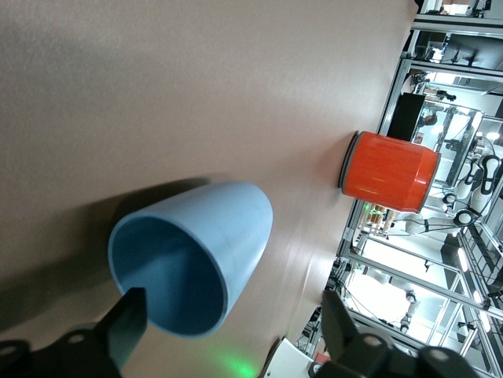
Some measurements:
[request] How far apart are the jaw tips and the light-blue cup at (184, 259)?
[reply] ~6.0 cm.
